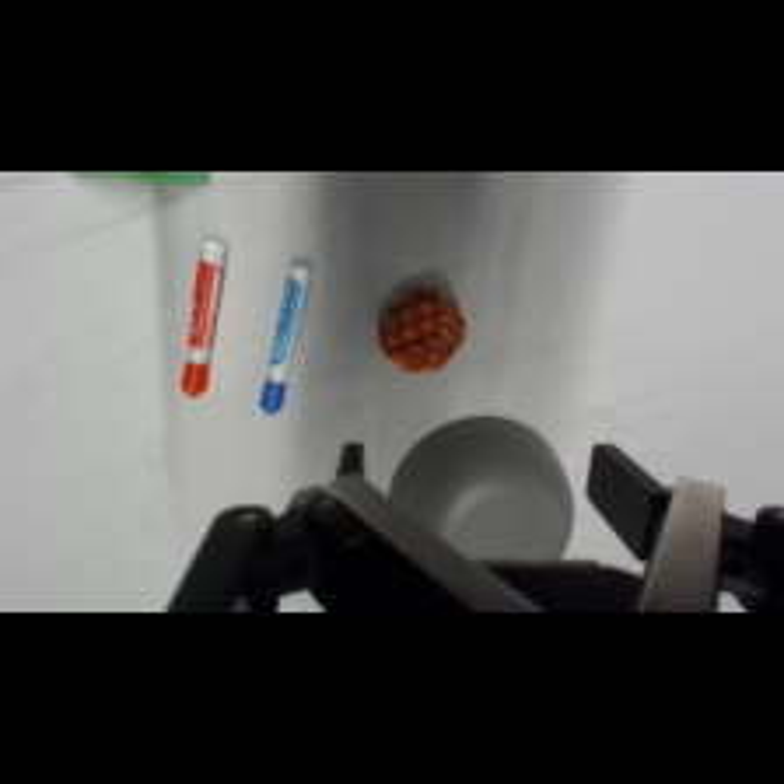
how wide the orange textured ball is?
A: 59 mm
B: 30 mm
A
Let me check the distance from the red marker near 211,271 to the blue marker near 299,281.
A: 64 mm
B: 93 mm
A
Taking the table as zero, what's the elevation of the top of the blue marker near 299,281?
15 mm.
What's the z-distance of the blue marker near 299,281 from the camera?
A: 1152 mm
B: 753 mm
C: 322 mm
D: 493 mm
C
